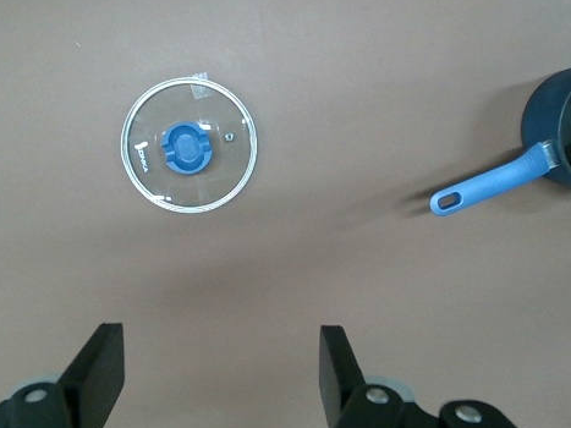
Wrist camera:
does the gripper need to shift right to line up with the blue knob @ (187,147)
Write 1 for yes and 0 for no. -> 0
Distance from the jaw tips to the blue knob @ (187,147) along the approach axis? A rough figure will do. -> 40 centimeters
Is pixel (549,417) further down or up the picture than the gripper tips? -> down
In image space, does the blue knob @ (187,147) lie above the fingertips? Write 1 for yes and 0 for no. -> 1
